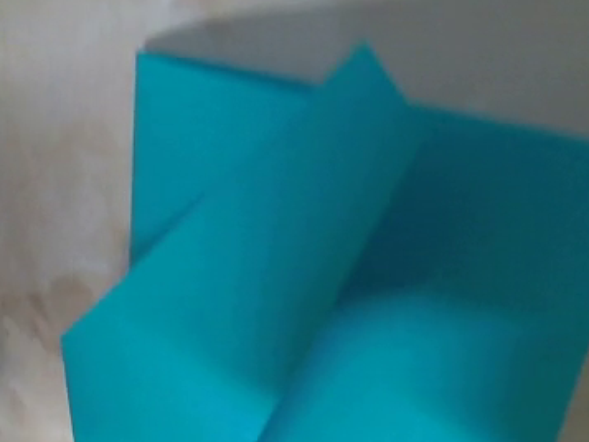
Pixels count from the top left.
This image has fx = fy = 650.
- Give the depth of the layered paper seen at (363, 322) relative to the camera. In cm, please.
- The layered paper seen at (363, 322) appears at a camera distance of 11.2 cm.
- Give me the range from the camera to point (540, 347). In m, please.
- From the viewpoint of this photo, point (540, 347) is 0.095 m away.
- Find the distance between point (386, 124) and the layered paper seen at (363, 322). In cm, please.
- The 3D distance between point (386, 124) and the layered paper seen at (363, 322) comes to 3.3 cm.
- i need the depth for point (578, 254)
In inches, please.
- In camera coordinates, point (578, 254) has a depth of 3.5 in.
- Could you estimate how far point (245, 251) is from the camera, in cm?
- Looking through the camera, point (245, 251) is about 12.0 cm away.
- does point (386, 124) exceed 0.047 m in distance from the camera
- yes
